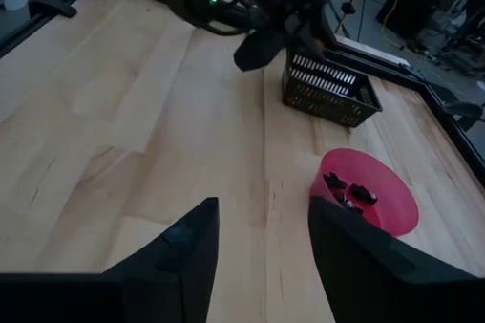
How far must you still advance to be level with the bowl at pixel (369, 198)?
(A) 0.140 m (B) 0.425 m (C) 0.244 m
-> (C)
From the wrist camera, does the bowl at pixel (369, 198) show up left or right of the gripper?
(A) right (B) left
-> (A)
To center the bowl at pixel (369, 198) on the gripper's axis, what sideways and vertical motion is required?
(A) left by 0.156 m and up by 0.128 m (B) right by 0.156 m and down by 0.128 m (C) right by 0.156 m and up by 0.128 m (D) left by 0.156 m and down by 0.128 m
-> (B)
